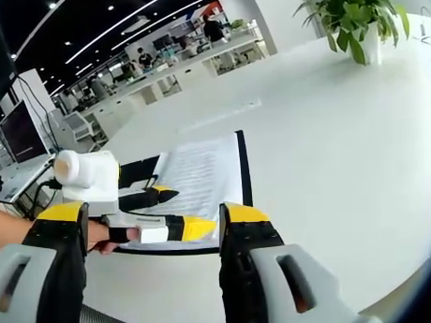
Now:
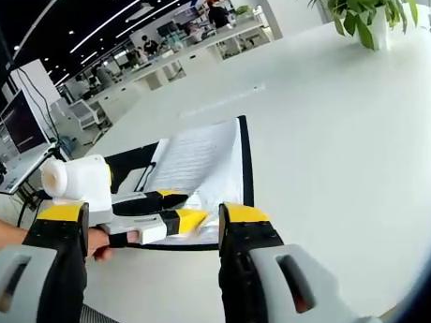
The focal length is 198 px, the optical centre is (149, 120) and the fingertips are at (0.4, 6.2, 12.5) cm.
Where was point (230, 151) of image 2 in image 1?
[229, 163]
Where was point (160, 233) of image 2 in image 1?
[161, 235]
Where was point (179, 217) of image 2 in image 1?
[184, 223]
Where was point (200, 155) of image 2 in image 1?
[200, 168]
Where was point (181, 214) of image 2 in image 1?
[186, 220]
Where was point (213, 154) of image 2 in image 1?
[212, 167]
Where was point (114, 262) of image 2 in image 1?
[115, 266]
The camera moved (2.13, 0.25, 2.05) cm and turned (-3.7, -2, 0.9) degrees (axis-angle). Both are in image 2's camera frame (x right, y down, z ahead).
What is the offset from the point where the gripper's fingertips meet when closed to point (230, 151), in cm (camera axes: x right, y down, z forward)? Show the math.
In image 1: (229, 163)
Lens distortion: small
Without the rotation = (229, 163) rotated by (3.7, 2, -0.9) degrees = (237, 149)
Disparity in x = 237 − 230 = 7 px, too small to triangulate
Estimated depth ≈ 33.7 cm
Right of the camera ≈ 14.7 cm
Down from the camera ≈ 5.6 cm
From the fingertips = (right, down, depth) − fingertips = (14.7, 5.6, 33.7) − (0.4, 6.2, 12.5) = (14.3, -0.6, 21.2) cm
Between the fingers? no
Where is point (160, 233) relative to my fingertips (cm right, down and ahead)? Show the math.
In image 1: (161, 235)
Lens distortion: too large to triangulate
Estimated depth ≈ 19.7 cm
Right of the camera ≈ 1.2 cm
Down from the camera ≈ 12.7 cm
From the fingertips = (right, down, depth) − fingertips = (1.2, 12.7, 19.7) − (0.4, 6.2, 12.5) = (0.8, 6.5, 7.2) cm
Between the fingers? no
